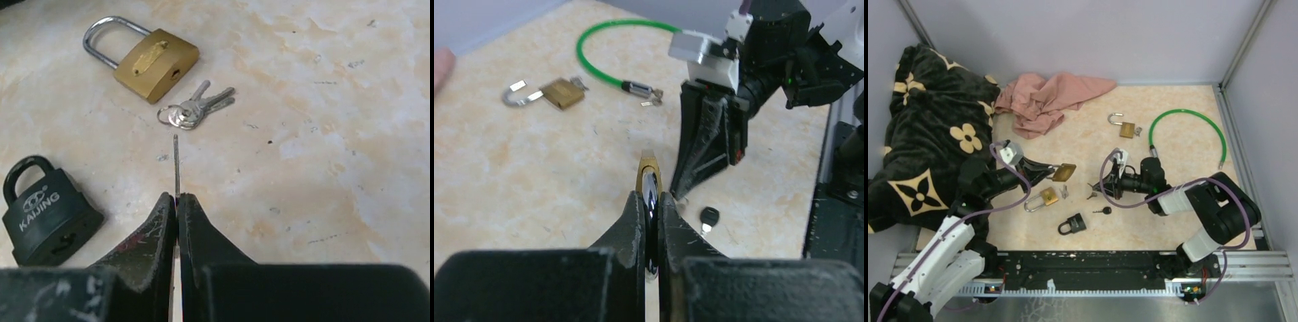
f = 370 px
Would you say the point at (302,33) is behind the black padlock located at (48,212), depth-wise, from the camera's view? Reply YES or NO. YES
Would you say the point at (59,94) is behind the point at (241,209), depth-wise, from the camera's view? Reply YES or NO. YES
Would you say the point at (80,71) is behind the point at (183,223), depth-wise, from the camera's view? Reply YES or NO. YES
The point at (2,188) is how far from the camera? 27.3 centimeters
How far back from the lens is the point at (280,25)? 28.2 centimeters
